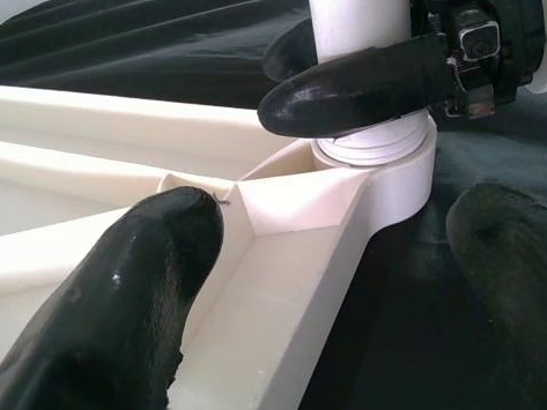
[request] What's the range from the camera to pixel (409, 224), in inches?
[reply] approx. 8.4 inches
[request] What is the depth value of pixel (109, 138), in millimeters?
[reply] approx. 273 millimeters
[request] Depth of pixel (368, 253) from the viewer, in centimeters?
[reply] approx. 20.7 centimeters
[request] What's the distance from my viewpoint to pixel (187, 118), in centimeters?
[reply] approx. 24.2 centimeters
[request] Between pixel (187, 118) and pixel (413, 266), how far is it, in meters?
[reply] approx. 0.133 meters
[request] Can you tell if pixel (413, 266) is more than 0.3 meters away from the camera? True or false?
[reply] false
